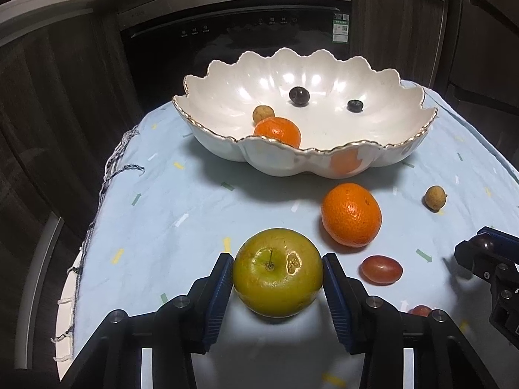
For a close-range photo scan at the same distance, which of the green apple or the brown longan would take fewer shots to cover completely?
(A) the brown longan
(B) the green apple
(A)
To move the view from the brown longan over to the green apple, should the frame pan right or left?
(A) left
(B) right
(A)
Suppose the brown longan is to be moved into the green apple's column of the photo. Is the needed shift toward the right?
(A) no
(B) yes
(A)
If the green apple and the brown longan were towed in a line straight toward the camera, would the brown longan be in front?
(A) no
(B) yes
(A)
